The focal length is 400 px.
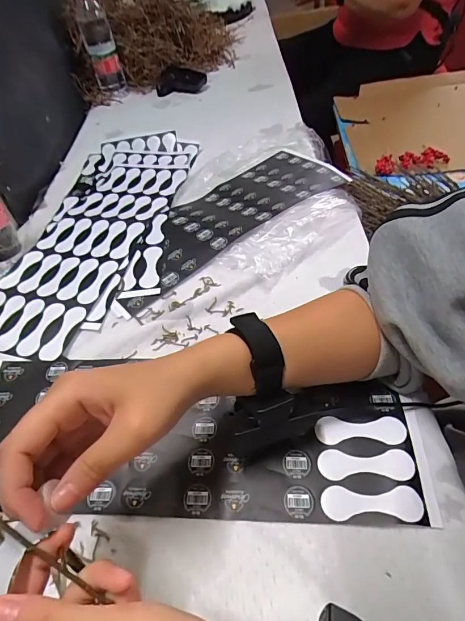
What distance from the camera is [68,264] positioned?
0.514 metres

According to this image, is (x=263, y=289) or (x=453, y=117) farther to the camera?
(x=453, y=117)

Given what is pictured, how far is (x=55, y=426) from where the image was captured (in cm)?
21.3

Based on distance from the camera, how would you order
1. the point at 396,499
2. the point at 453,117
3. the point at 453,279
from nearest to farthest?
the point at 453,279, the point at 396,499, the point at 453,117

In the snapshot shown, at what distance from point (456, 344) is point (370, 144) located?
99.2cm

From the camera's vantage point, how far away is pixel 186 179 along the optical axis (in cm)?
63.9

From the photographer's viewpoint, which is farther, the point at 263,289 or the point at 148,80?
the point at 148,80

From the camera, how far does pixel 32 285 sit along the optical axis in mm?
491

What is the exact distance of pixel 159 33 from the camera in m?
0.914

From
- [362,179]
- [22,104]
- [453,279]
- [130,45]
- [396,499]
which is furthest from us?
[130,45]

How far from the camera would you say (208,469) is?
1.085 feet

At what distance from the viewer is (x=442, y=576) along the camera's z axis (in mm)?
272

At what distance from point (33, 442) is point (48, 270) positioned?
0.352 meters

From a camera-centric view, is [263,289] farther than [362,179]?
No

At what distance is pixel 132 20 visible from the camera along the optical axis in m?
0.923

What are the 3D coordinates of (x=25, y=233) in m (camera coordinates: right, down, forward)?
(-0.311, -0.115, 0.593)

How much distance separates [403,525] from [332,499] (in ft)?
0.172

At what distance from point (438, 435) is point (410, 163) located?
82.3 centimetres

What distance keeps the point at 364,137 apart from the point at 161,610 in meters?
1.196

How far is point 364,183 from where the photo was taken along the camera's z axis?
2.607 feet

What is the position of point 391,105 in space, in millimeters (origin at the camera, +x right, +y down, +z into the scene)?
(469, -604, 1164)

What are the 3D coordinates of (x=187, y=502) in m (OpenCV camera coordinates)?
(-0.036, 0.153, 0.316)

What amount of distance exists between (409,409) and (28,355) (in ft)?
1.256
